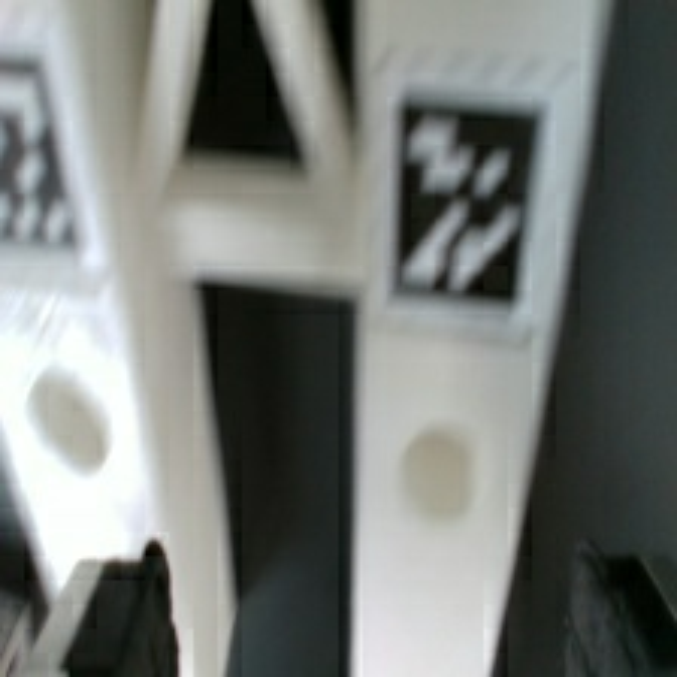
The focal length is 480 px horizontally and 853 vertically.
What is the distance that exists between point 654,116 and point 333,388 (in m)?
0.077

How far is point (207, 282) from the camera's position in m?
0.114

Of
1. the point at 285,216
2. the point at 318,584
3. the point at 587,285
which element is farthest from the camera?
the point at 318,584

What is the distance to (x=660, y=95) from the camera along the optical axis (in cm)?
9.4

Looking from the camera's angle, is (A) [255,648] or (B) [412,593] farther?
(A) [255,648]

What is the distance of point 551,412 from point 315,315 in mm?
60

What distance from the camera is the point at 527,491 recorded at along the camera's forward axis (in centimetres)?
12.7

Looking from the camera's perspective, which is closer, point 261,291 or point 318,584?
point 261,291

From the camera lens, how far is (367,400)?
3.63 inches

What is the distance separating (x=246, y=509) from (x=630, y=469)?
10.3cm

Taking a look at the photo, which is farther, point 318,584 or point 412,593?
point 318,584

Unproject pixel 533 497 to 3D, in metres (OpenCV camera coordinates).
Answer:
(0.051, 0.025, 0.127)

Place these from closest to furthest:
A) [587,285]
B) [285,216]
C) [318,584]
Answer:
[285,216]
[587,285]
[318,584]

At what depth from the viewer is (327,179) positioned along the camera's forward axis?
8.5cm

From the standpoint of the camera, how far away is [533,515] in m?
0.129

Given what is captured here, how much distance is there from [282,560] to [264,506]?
0.52 inches

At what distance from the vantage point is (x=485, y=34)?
0.226 feet

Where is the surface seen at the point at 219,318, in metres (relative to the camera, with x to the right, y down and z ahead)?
(-0.031, -0.002, 0.118)

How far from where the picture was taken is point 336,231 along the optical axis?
0.085m

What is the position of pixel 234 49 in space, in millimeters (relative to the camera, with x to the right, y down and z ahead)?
(-22, -32, 97)

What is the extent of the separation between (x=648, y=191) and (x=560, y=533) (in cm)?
5.7

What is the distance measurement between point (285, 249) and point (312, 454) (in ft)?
0.165

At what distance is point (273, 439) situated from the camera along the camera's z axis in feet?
0.422
